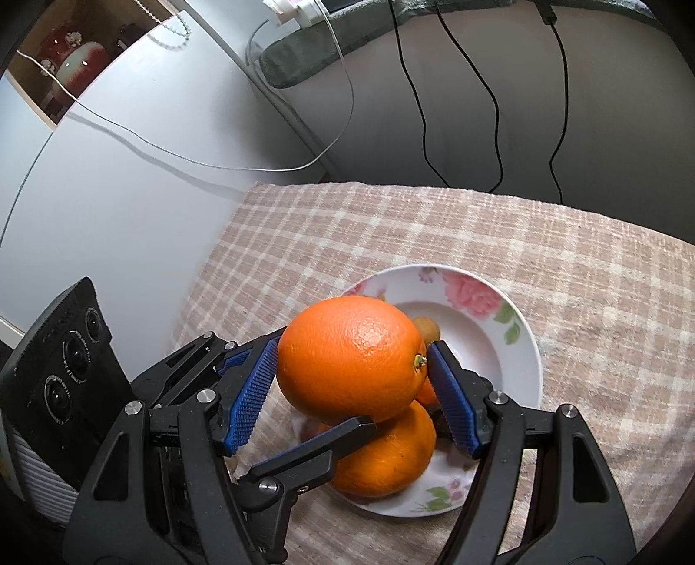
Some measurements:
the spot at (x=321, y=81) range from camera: 343 mm
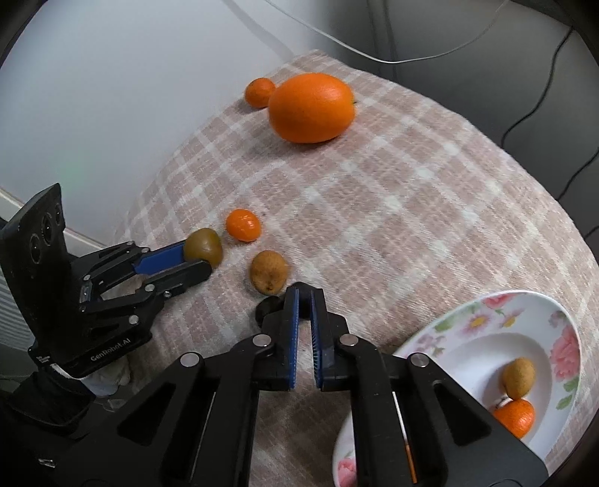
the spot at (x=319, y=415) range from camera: 118 mm
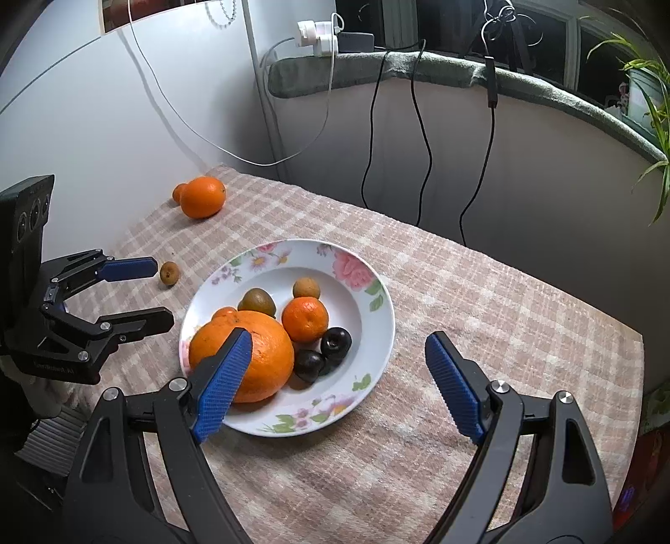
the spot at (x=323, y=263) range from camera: 238 mm
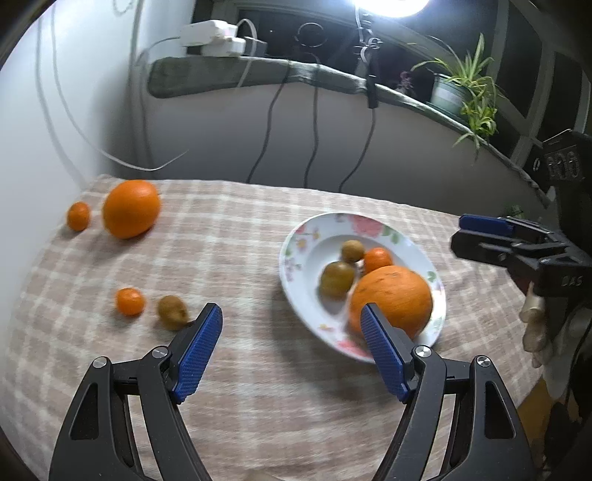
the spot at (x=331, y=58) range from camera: 376 mm
